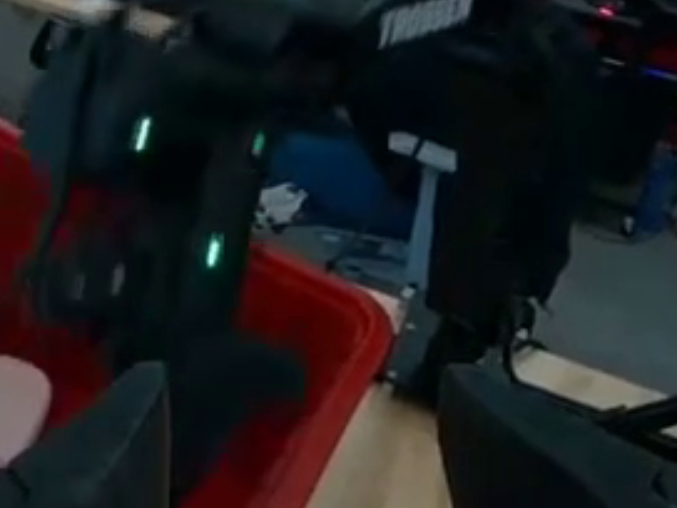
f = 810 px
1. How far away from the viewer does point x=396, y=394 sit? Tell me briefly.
Close to 85.1 centimeters.
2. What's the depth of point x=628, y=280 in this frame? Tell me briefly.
It's roughly 366.8 centimeters from the lens.
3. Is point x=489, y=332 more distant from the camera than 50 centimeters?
yes
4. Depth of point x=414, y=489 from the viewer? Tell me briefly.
I'd estimate 73.6 centimeters.
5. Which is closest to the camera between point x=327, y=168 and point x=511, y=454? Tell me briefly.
Point x=511, y=454 is closest.
